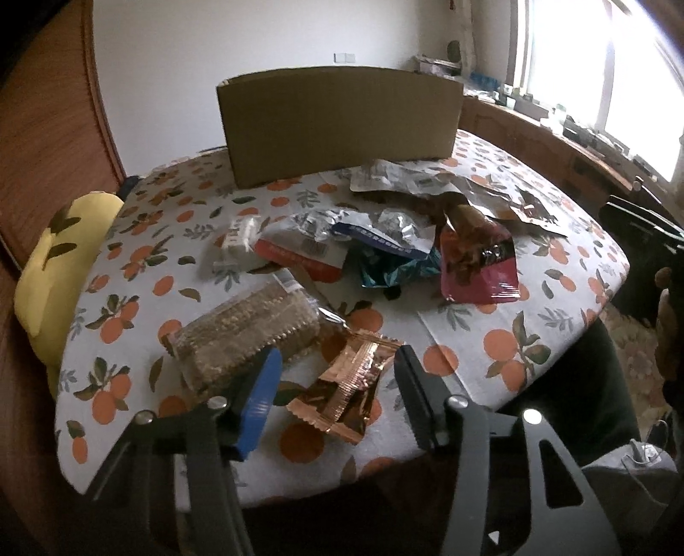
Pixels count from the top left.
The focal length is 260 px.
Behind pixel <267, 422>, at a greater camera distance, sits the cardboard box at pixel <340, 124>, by 5.4in.
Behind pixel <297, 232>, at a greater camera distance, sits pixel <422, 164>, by 5.3in.
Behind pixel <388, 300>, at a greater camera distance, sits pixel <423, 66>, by 53.2in.
